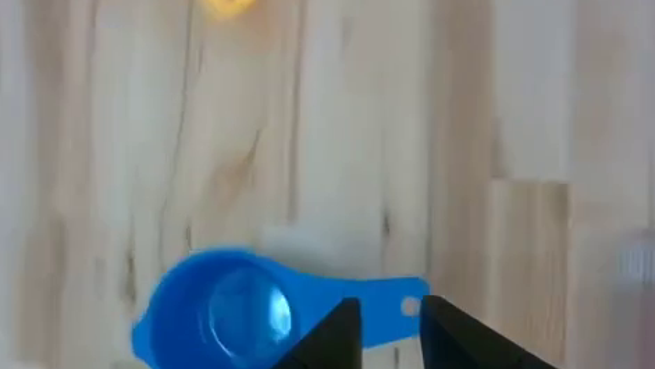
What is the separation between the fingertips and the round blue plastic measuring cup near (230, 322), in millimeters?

166

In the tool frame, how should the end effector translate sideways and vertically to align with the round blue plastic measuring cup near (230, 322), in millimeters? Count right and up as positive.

(-77, -75)

